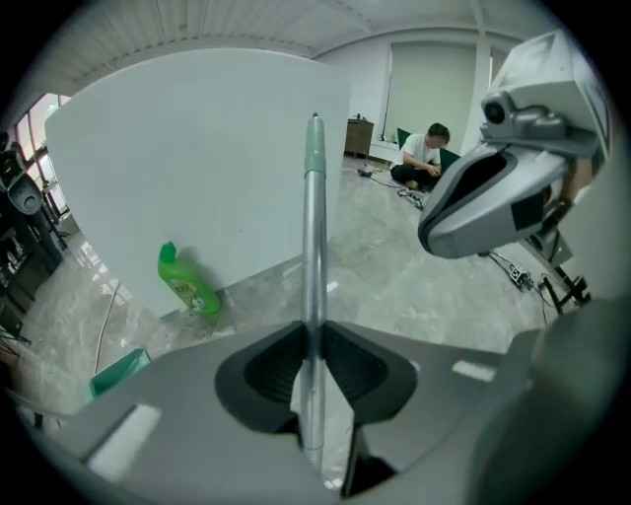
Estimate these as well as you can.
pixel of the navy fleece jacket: not in the image
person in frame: yes
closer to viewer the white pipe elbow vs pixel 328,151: white pipe elbow not found
